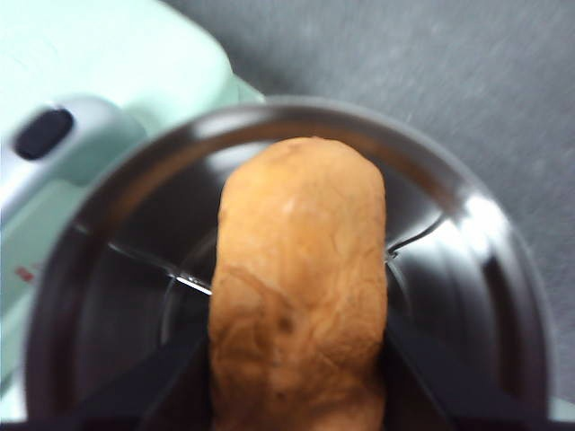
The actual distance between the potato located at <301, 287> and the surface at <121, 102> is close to 6 in.
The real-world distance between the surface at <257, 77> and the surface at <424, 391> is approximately 10 in.
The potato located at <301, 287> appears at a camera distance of 3 in.
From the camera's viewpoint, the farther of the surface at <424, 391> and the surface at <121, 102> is the surface at <121, 102>.
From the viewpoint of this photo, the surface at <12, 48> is 8 in away.
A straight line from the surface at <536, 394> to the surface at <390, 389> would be 2 in long.
